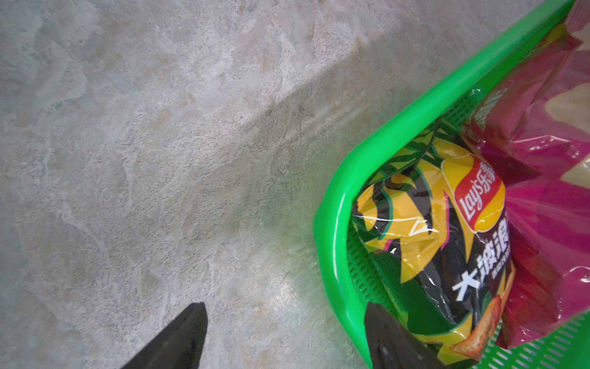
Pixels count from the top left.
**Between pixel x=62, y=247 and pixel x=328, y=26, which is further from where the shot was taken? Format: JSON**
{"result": "pixel x=328, y=26"}

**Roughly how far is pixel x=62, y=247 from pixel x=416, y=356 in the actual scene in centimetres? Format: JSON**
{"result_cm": 22}

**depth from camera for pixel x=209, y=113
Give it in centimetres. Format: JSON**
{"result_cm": 18}

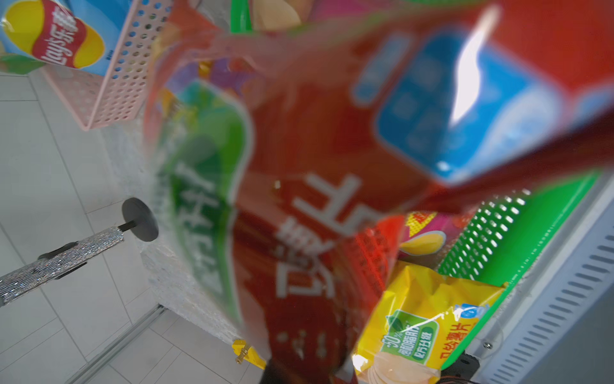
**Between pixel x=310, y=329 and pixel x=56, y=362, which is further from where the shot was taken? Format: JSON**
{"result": "pixel x=56, y=362"}

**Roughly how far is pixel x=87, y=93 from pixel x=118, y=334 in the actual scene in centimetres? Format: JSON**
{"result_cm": 67}

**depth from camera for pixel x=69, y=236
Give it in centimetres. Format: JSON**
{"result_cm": 51}

